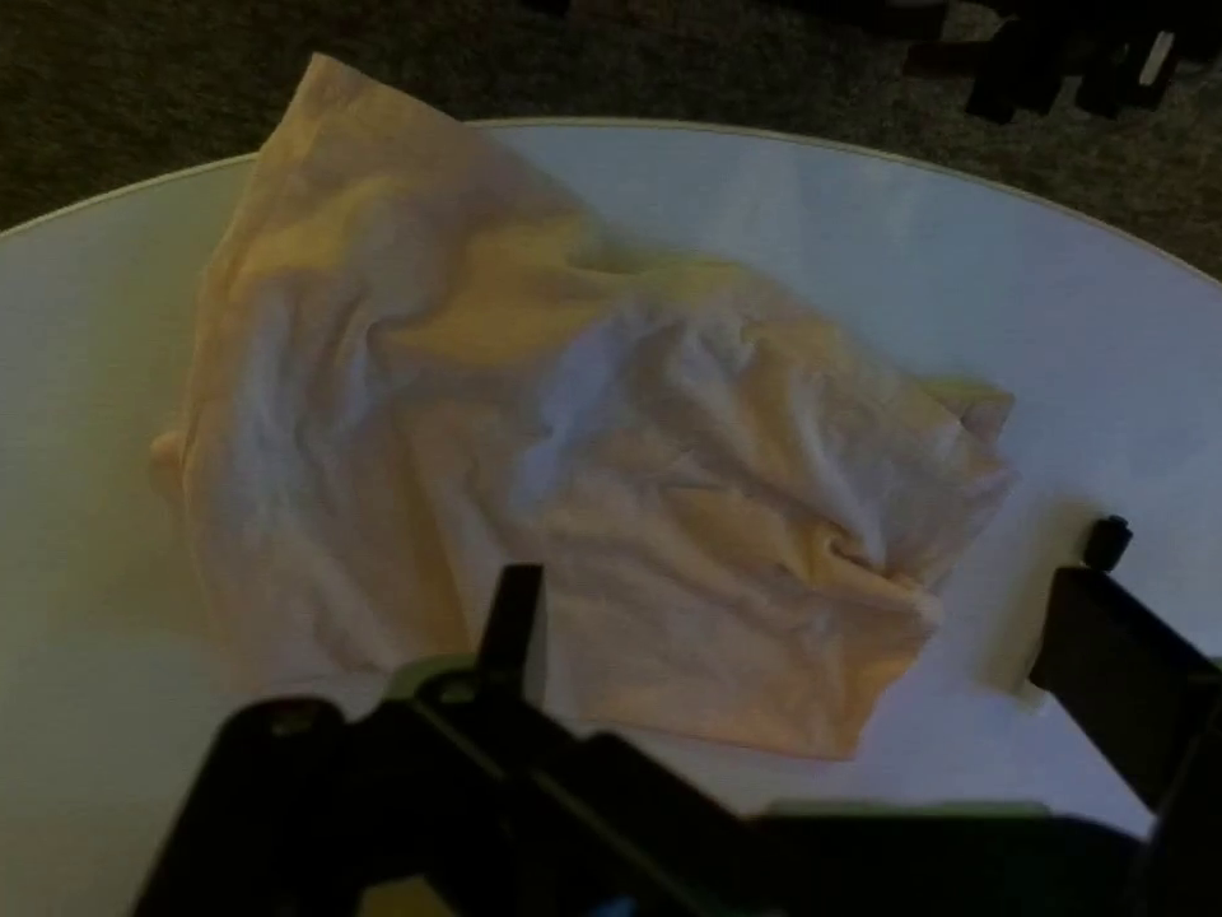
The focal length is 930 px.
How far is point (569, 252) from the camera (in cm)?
42.0
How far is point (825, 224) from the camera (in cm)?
42.6
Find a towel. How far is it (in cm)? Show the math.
Location: (500, 386)
Edges: (196, 324), (895, 678)
Size in pixels = √((895 − 196)² + (678 − 324)²) = 784 px
True size ≈ 40.1 cm
Depth = focal length × true size ÷ size in pixels = 930 × 40.1 ÷ 784 = 47.6 cm
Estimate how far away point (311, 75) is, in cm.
40.7
